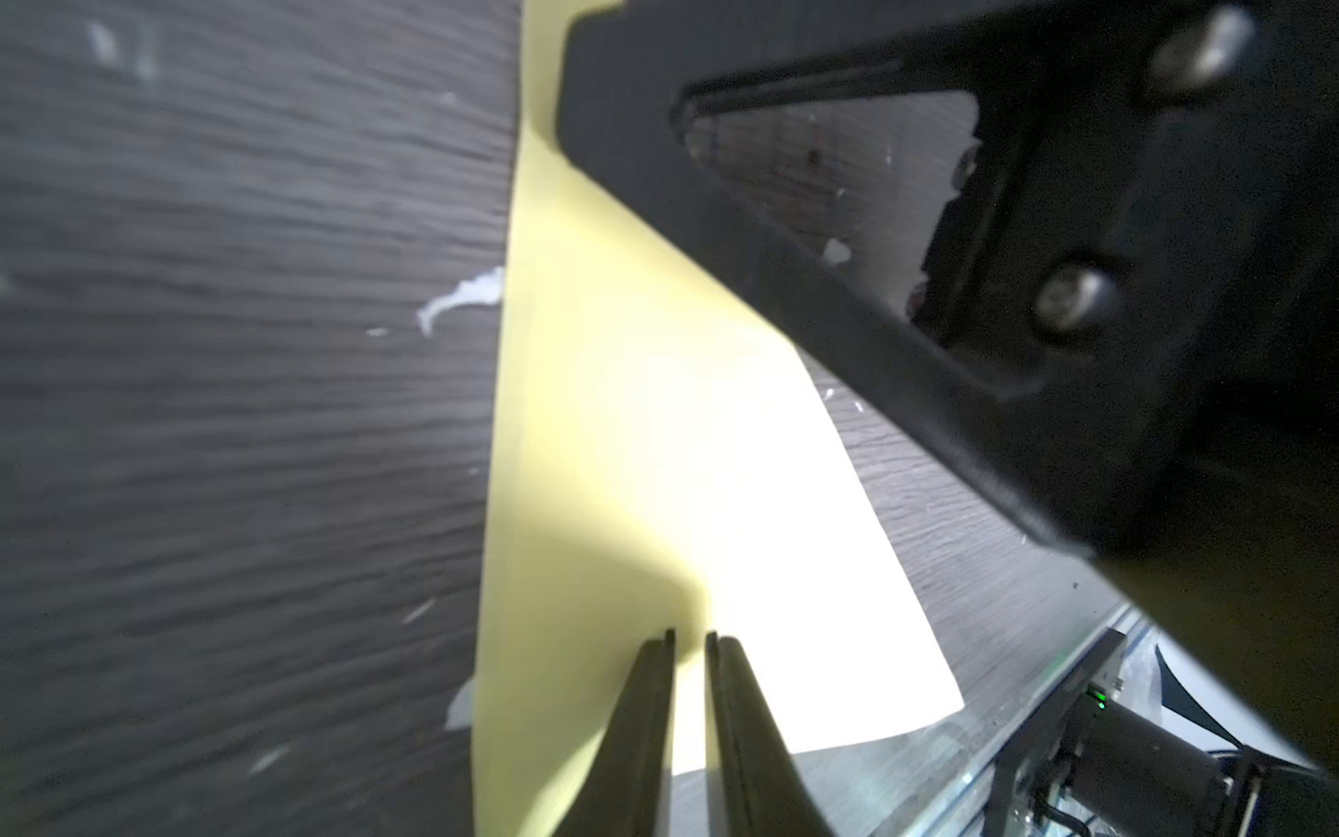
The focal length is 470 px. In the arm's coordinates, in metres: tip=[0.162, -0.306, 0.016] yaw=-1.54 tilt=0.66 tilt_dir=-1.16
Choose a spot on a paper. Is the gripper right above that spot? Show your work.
Paper: at (653, 470)
Spot straight below the gripper: (674, 668)
Offset right in the picture: about -0.004 m
Offset up in the picture: about 0.040 m
Picture right, in the arm's axes = (cos(yaw), sin(yaw)) = (cos(-1.54), sin(-1.54)) = (0.031, -1.000)
Picture up, in the arm's axes = (-sin(yaw), cos(yaw)) = (1.000, 0.031)
Move = offset right * picture right + offset up * picture up = -0.004 * (0.031, -1.000) + 0.040 * (1.000, 0.031) = (0.040, 0.005) m
Target = tip + move = (0.162, -0.306) + (0.040, 0.005) = (0.202, -0.301) m
Length of the move = sqrt(0.040^2 + 0.005^2) = 0.040 m
Lined up (within 0.02 m)? 0.040 >= 0.02, so no
